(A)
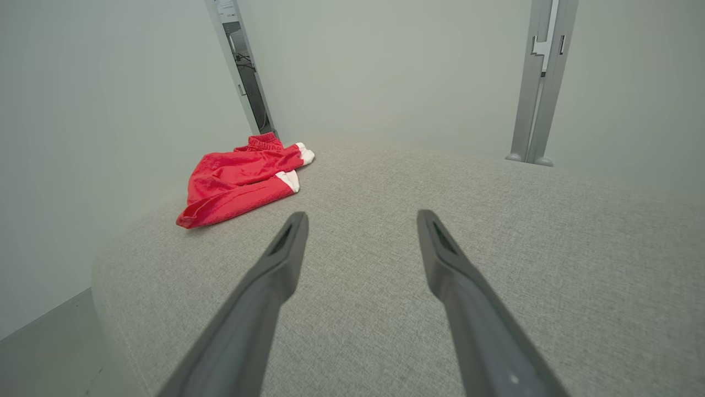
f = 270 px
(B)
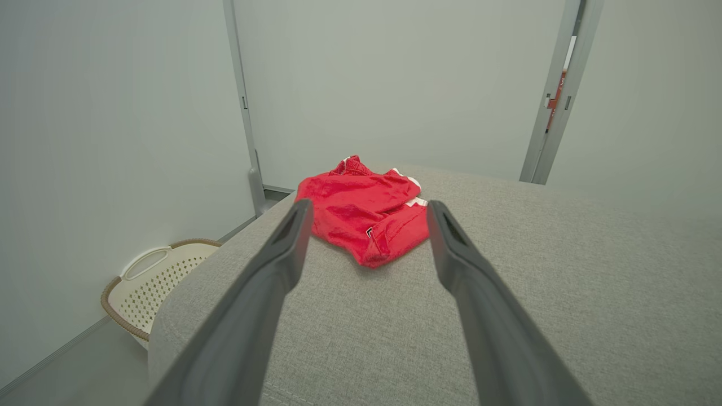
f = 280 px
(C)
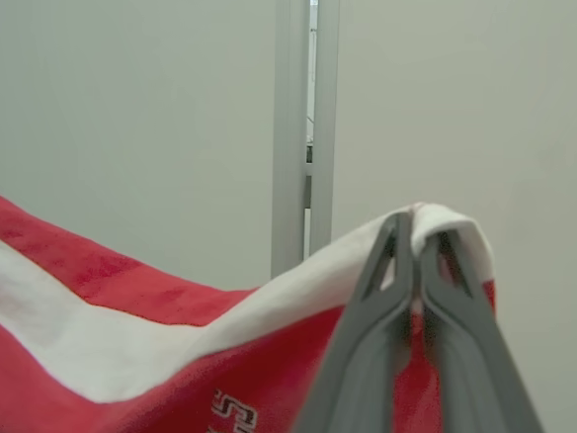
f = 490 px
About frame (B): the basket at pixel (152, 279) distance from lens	65.7 cm
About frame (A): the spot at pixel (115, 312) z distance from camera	30.4 cm
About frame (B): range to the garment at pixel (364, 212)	36.4 cm
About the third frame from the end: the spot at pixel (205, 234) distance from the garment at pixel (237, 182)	10.4 cm
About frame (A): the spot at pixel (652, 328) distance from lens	16.8 cm
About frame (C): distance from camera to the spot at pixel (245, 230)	65.3 cm
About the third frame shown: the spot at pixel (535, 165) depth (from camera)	46.9 cm
